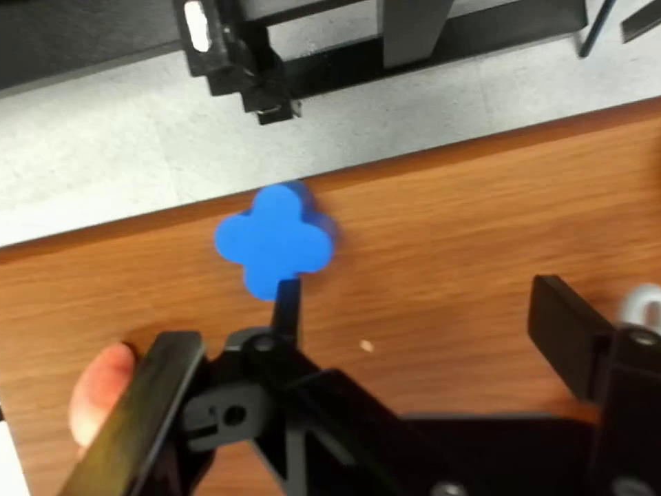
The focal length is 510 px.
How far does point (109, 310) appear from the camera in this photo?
0.814 feet

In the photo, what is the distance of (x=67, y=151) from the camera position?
3.369ft

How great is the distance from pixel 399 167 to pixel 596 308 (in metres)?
0.105

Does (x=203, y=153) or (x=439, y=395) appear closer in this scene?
(x=439, y=395)

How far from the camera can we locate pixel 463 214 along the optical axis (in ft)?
0.714

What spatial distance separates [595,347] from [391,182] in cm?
11.3

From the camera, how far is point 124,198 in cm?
102.9

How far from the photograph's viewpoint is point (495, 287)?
0.222 meters

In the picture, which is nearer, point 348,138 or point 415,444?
point 415,444

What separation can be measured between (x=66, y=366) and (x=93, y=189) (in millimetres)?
870

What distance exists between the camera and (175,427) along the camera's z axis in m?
0.093

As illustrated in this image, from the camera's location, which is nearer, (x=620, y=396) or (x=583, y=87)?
(x=620, y=396)

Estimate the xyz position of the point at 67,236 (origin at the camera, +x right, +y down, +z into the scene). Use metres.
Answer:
(-0.127, -0.006, 0.246)

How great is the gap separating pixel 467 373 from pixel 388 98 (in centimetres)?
76.4

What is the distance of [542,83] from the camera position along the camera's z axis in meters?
0.882

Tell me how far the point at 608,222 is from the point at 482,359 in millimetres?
79

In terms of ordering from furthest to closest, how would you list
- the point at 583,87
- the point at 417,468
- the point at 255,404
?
1. the point at 583,87
2. the point at 255,404
3. the point at 417,468

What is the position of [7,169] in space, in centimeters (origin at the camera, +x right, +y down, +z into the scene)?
(-66.6, -16.3, 105.0)

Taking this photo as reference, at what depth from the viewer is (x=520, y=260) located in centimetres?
21.8

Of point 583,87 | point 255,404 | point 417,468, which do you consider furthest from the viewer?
point 583,87

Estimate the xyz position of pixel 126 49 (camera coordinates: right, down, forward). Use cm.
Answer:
(-9.8, -9.5, 24.4)

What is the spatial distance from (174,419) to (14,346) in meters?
0.214

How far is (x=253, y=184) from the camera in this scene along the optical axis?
38.81 inches
